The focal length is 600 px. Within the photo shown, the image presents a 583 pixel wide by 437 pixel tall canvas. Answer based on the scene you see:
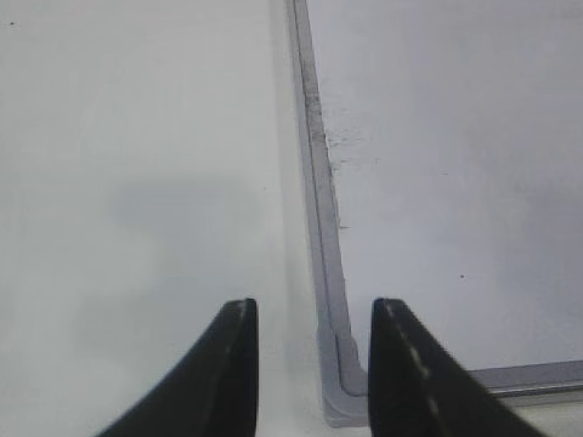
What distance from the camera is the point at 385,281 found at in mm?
342

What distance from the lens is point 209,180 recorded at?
0.402m

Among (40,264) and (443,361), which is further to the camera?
(40,264)

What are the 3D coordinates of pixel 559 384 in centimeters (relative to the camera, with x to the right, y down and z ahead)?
(13.3, 8.2, 30.1)

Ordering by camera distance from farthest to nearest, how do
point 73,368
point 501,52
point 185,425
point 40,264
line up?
point 501,52
point 40,264
point 73,368
point 185,425

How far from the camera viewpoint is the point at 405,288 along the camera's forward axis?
1.109ft

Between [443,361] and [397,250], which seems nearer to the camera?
[443,361]

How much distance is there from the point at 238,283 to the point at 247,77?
0.589ft

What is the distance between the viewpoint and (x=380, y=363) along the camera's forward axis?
0.346 ft

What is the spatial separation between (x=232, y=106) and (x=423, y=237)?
0.580ft

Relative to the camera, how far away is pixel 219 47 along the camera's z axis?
48.1cm

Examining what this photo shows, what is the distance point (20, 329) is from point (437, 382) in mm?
321

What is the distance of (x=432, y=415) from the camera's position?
0.078 metres

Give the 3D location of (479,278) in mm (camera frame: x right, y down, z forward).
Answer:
(105, 34, 337)

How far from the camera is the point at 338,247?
1.173ft

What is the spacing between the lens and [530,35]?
44.8cm

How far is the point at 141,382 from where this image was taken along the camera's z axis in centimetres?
32.7

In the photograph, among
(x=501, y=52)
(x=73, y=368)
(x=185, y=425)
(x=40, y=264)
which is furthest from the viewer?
(x=501, y=52)

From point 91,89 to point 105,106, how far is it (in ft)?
0.079

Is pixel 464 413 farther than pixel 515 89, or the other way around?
pixel 515 89

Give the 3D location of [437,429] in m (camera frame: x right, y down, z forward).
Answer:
(0.018, 0.026, 0.075)

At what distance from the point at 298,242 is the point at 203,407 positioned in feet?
0.945

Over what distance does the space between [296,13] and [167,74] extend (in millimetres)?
120
